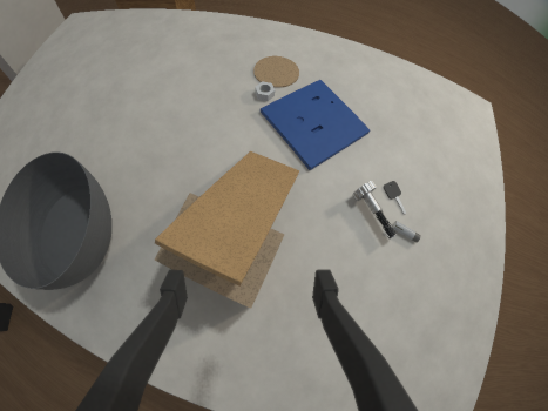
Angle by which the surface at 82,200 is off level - 0 degrees
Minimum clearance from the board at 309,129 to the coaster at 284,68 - 2.4 centimetres
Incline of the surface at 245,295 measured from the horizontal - 0 degrees
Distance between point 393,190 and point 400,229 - 6.9 centimetres
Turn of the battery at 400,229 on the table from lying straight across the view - 29 degrees
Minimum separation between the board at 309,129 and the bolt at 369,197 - 7.2 centimetres
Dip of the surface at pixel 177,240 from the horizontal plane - 39 degrees
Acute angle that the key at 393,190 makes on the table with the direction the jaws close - 68 degrees
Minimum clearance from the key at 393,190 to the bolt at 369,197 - 2.9 centimetres
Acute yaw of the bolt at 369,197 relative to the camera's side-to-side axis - 60 degrees
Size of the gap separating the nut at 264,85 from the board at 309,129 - 1.3 centimetres
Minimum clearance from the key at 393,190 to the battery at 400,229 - 2.2 centimetres
